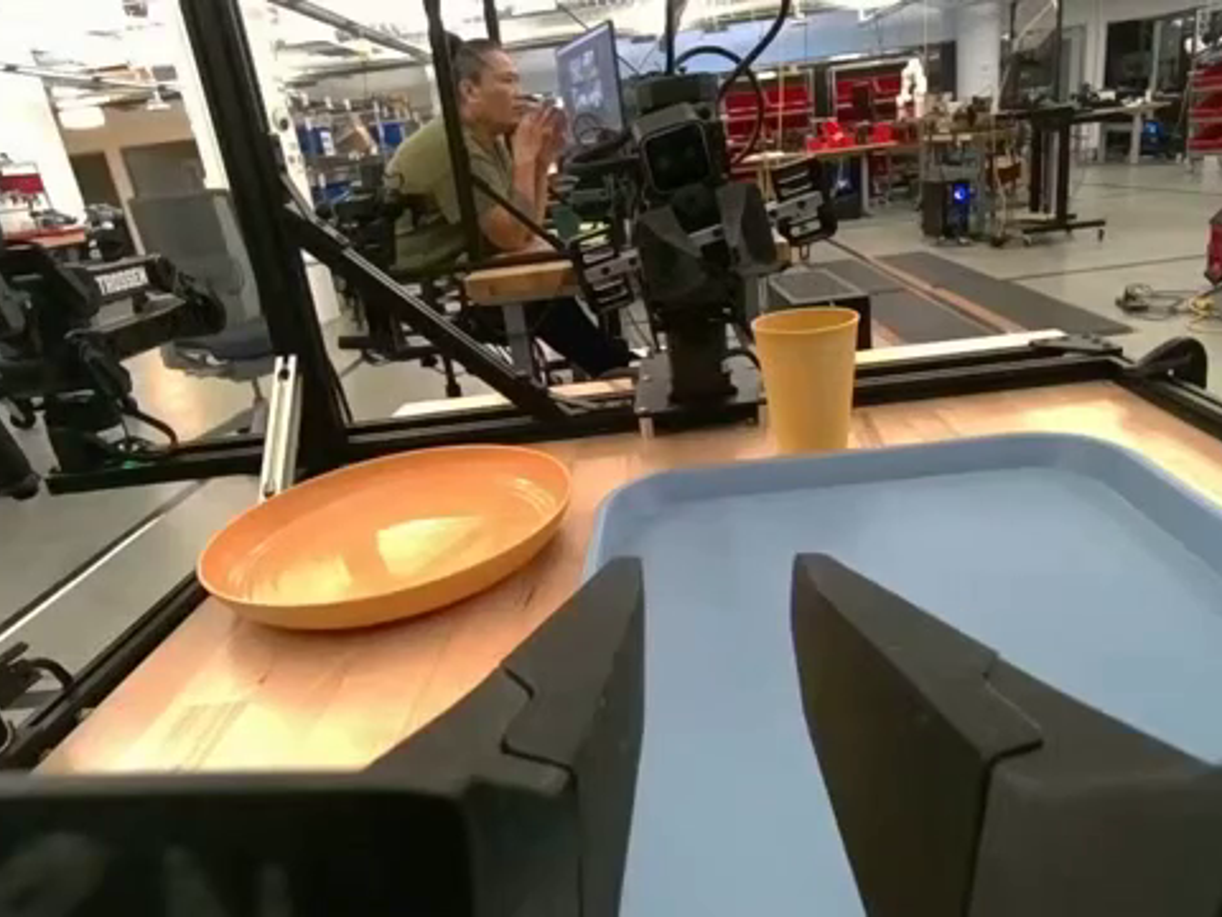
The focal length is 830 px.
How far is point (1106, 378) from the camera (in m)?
0.745
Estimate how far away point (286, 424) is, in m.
0.734
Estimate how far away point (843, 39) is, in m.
4.994
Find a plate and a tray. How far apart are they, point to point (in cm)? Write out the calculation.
Plate: pixel (403, 533), depth ≈ 61.5 cm
Tray: pixel (1037, 536), depth ≈ 49.4 cm
Difference across the image ≈ 41.6 cm
Depth difference = 61.5 - 49.4 = 12.1 cm
Distance = √(difference across the image² + depth difference²) = √(41.6² + 12.1²) = 43.3 cm
